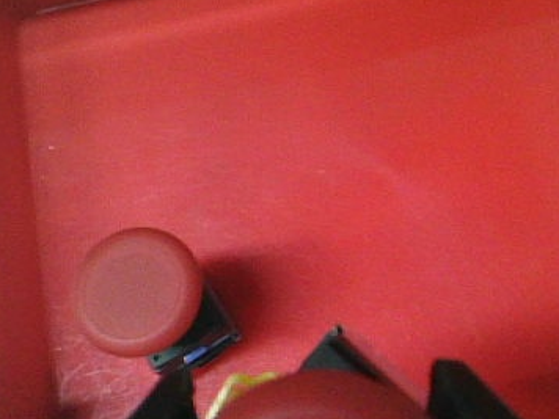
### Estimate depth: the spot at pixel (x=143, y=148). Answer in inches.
12.4 in.

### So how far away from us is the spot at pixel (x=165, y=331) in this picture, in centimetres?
22.0 cm.

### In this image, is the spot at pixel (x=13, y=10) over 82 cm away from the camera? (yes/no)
No.

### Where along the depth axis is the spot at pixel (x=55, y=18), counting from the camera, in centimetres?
33.5 cm.

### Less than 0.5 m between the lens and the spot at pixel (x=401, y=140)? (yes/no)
Yes.

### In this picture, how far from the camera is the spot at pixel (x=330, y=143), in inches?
12.1 in.

